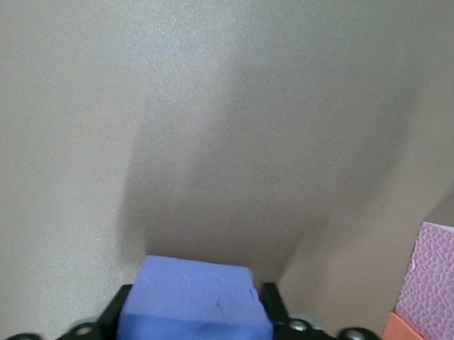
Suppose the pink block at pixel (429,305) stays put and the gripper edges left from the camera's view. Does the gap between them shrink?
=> No
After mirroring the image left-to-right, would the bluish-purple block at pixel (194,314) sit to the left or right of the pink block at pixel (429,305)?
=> Right
